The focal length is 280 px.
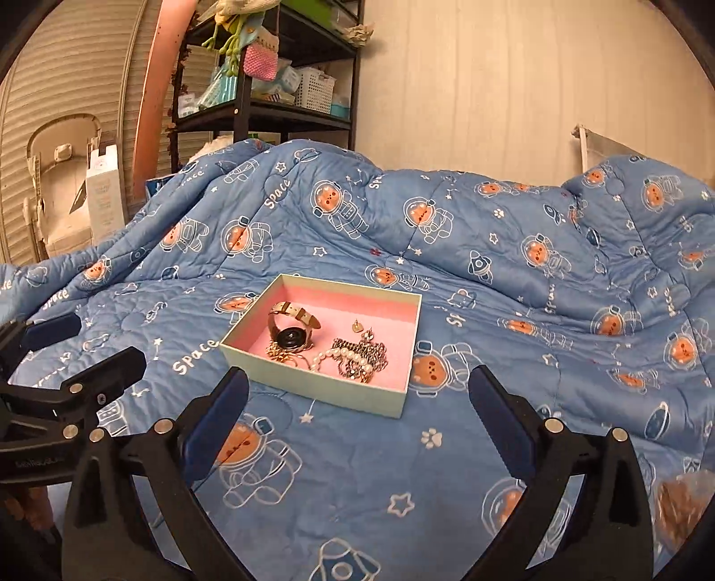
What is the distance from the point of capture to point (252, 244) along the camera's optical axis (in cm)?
49.9

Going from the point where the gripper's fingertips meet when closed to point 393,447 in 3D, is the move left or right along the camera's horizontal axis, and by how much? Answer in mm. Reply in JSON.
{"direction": "right", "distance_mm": 31}

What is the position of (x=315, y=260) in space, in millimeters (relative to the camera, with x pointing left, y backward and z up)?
(80, -523, 53)

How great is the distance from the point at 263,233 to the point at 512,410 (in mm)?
514

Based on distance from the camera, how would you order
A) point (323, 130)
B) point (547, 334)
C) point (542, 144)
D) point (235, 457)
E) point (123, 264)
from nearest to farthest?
1. point (235, 457)
2. point (547, 334)
3. point (123, 264)
4. point (542, 144)
5. point (323, 130)

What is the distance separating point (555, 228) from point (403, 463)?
0.539 metres

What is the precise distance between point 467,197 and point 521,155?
0.821 m

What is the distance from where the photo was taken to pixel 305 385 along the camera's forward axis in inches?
10.05

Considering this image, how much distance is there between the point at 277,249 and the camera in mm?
517

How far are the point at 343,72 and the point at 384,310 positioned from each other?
4.829 feet

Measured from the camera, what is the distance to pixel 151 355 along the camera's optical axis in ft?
0.912

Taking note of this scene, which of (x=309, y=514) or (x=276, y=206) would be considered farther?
(x=276, y=206)

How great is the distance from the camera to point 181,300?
0.393m

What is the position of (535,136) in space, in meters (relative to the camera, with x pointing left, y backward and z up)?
(-0.825, -0.929, 0.705)

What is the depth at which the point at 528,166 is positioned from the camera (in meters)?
1.009

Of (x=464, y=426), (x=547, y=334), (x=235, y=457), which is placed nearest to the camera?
(x=235, y=457)

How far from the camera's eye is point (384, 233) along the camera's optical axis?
20.95 inches

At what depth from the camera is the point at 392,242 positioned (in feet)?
1.754

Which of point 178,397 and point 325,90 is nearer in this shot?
point 178,397

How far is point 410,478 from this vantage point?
187 mm

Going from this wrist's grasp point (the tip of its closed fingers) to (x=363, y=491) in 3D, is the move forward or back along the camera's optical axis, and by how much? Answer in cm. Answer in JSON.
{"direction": "forward", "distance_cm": 4.7}

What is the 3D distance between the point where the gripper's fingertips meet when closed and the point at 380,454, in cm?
13.8

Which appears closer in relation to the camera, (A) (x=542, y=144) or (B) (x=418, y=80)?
(A) (x=542, y=144)

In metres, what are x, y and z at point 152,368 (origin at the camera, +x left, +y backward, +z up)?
(0.253, -0.260, -0.099)

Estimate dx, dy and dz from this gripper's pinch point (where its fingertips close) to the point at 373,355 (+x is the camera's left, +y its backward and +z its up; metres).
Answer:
(-0.019, -0.190, -0.042)

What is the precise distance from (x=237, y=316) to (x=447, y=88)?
135.0 cm

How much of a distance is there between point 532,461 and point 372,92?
1582 millimetres
